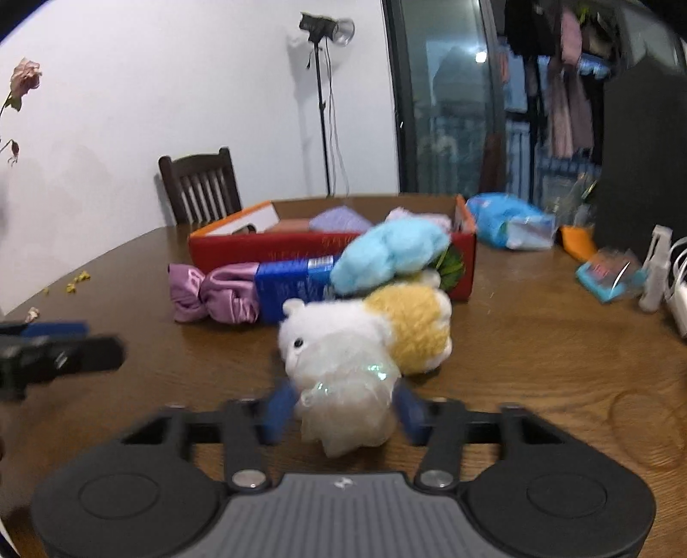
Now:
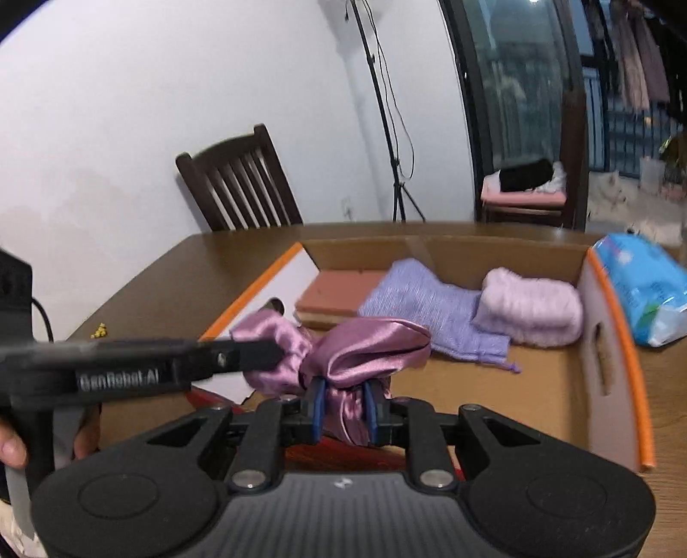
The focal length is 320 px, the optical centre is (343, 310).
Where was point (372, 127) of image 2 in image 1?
[315, 166]
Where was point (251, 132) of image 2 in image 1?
[217, 153]
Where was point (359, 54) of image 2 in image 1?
[312, 100]
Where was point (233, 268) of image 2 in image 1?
hidden
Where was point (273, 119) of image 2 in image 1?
[235, 146]
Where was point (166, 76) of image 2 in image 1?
[162, 90]
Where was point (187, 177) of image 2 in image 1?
[166, 176]
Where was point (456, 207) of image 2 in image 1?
hidden
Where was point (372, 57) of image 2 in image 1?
[324, 103]
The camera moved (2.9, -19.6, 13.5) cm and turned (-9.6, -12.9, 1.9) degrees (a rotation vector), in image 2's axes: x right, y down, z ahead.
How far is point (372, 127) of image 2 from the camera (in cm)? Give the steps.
Same point in image 1: (315, 166)
Lens distortion: too large to triangulate
Depth ~ 158.4 cm
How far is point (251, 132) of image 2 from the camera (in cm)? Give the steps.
Same point in image 1: (217, 153)
Lens distortion: too large to triangulate
Depth ~ 98.1 cm
